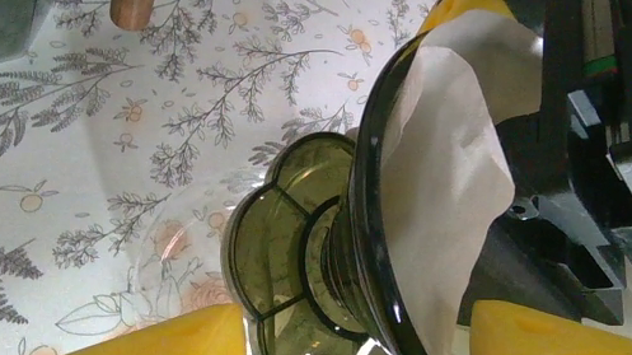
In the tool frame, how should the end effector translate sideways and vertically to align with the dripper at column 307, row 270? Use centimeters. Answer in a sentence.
To center the dripper at column 307, row 270 on the tool axis, the gripper moves 1.6 centimeters left and 3.5 centimeters down.

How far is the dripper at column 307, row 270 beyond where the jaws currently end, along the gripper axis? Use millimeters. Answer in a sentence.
Projected onto the approach axis, the distance from the fingertips to the dripper at column 307, row 270 comes to 57 millimeters.

